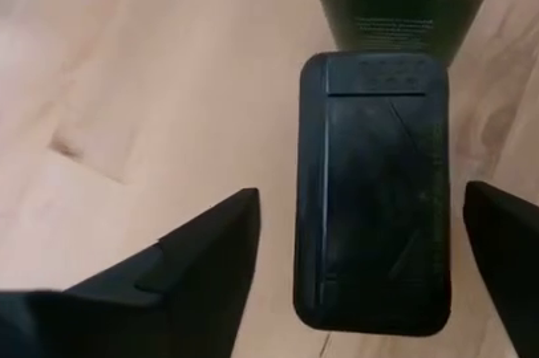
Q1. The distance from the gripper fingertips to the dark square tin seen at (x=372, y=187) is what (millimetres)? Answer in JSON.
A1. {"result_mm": 24}

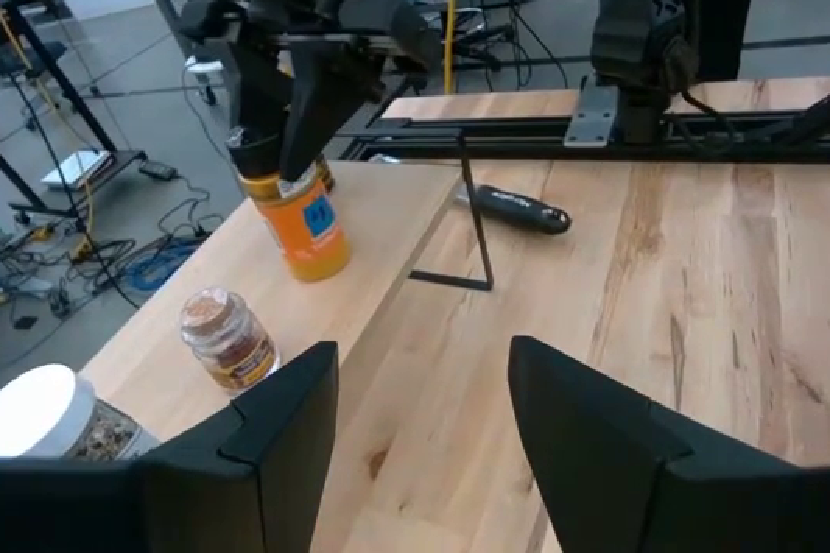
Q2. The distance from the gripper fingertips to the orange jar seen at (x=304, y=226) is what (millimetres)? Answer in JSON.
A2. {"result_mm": 246}

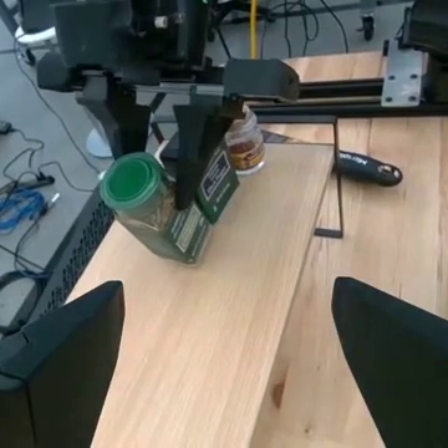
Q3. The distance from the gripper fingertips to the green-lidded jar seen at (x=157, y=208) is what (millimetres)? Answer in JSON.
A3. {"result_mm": 176}

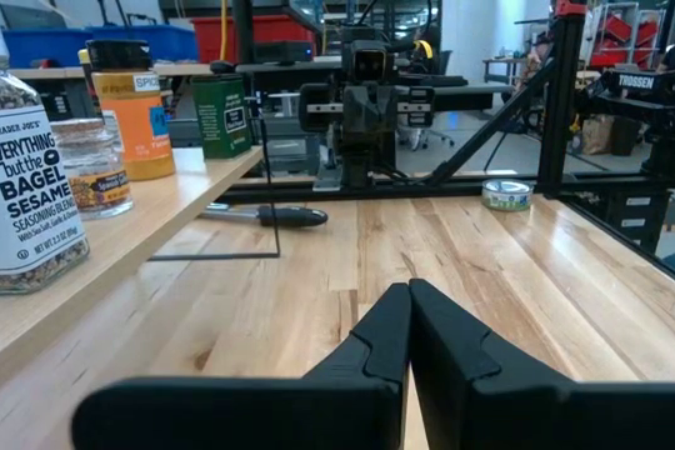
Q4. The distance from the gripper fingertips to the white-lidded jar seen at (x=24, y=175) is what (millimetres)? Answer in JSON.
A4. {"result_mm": 172}

